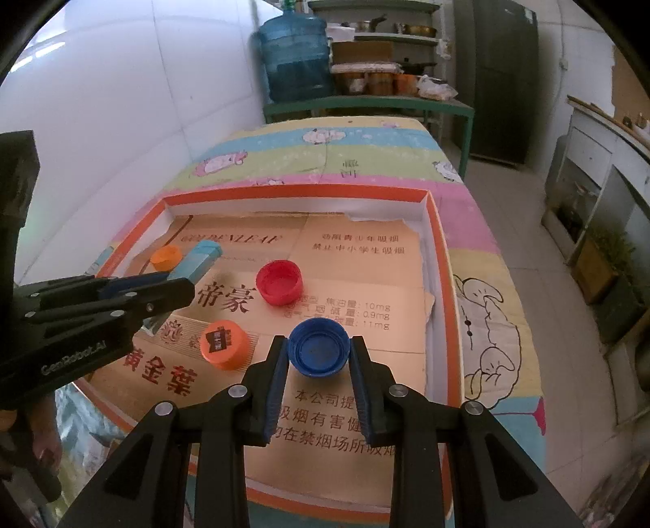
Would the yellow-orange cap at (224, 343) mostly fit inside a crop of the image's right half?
no
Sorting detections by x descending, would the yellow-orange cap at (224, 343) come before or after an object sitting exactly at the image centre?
after
